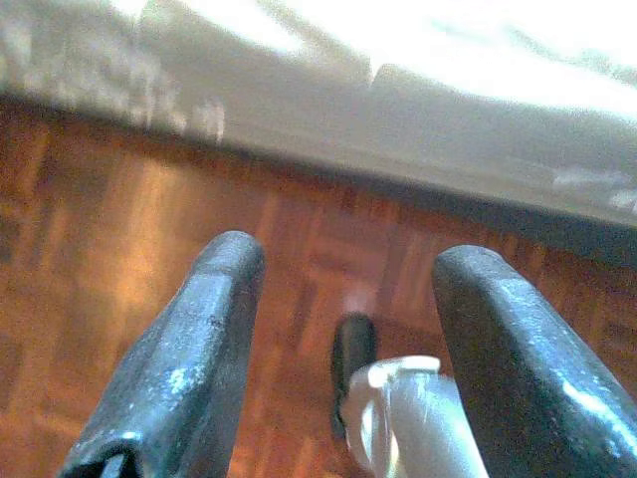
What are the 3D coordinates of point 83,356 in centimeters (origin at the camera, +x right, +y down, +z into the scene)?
(-40.3, 19.9, 68.2)

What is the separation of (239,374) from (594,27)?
0.311 meters

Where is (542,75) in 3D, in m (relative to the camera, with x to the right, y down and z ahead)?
(0.152, -0.112, 0.268)

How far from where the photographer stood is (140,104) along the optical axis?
0.397 m

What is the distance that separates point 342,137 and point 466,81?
0.115 meters

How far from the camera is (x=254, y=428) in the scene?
2.207ft

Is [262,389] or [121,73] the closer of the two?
[121,73]

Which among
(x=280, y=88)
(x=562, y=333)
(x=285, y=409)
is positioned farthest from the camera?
(x=285, y=409)

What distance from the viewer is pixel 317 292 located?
0.677 m

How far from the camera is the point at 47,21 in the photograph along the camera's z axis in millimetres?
315

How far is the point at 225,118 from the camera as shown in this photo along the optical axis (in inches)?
15.01

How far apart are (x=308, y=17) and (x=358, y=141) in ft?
0.376

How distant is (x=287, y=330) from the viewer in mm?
676

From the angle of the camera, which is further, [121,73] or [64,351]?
[64,351]

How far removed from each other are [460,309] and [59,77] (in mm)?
446

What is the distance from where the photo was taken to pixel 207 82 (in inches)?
13.16

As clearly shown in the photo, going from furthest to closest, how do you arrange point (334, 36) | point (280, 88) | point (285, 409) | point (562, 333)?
point (285, 409), point (280, 88), point (334, 36), point (562, 333)

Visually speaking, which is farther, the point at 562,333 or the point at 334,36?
the point at 334,36

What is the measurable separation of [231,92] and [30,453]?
2.404 ft

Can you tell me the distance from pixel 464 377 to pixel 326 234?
0.594 metres

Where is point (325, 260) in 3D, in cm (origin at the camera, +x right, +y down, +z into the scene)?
(1.2, 3.5, 67.7)

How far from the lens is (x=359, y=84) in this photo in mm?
292

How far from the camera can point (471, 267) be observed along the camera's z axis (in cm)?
8.7
